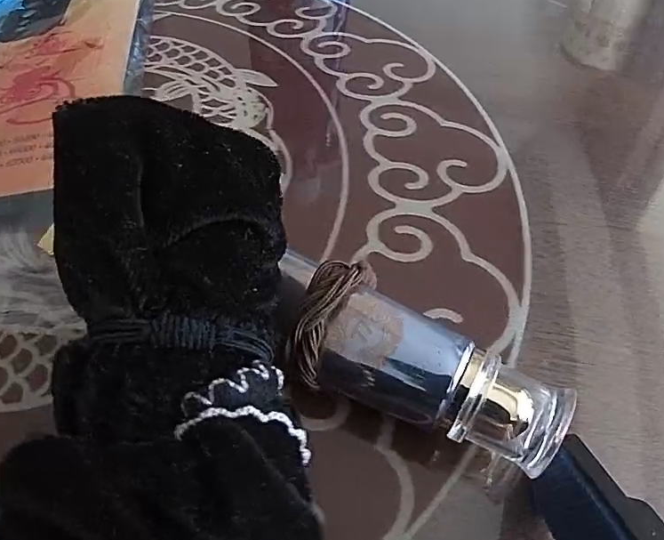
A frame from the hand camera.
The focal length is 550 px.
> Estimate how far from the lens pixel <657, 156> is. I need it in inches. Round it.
7 inches
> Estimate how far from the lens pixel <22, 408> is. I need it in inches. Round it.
4 inches
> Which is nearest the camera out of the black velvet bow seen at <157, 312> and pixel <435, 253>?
The black velvet bow seen at <157, 312>
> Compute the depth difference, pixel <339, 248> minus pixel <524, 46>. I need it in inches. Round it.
-3 inches
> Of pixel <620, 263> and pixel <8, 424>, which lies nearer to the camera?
Pixel <8, 424>
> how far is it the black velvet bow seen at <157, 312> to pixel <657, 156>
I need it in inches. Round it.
7 inches
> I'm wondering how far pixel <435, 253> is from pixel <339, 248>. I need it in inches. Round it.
1 inch
